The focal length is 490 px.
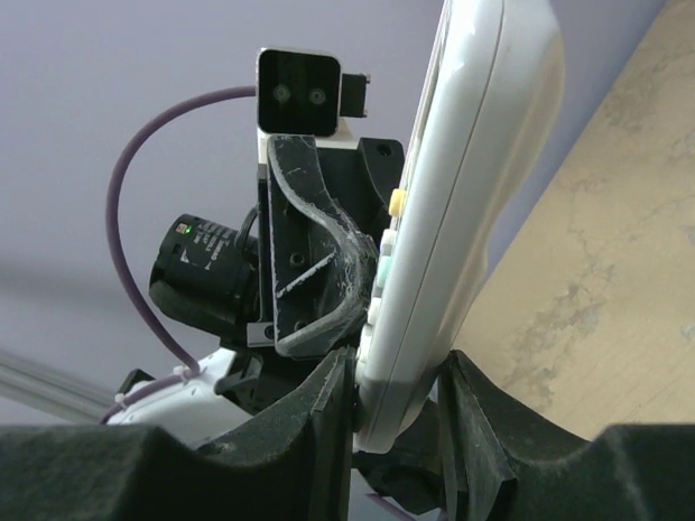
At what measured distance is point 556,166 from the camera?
2.228 ft

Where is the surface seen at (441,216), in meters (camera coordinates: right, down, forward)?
(0.017, -0.008, 0.085)

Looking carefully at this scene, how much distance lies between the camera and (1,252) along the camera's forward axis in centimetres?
63.0

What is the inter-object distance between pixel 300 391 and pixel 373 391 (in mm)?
22

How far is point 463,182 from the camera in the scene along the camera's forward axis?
8.0cm

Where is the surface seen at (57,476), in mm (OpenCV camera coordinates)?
(-19, 14, 34)

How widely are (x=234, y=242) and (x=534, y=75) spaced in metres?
0.241

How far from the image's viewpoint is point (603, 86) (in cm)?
66.3

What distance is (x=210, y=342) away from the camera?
688 millimetres

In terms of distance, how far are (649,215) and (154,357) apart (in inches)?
24.67

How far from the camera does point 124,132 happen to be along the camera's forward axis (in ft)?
2.023

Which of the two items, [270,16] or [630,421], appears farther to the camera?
[270,16]

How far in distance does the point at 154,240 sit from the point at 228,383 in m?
0.359

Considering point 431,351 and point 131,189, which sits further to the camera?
point 131,189

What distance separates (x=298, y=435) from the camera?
78 millimetres

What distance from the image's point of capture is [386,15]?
2.042ft

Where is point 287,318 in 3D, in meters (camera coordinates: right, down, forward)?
(-0.023, 0.023, 0.197)

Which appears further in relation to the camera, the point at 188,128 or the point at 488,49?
the point at 188,128

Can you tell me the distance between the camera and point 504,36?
0.068 m

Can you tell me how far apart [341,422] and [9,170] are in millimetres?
652

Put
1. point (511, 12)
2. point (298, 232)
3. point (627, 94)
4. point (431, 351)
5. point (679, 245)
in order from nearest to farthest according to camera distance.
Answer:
point (511, 12) → point (431, 351) → point (298, 232) → point (679, 245) → point (627, 94)

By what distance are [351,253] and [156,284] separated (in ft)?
0.607

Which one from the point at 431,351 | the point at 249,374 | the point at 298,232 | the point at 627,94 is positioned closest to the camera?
the point at 431,351
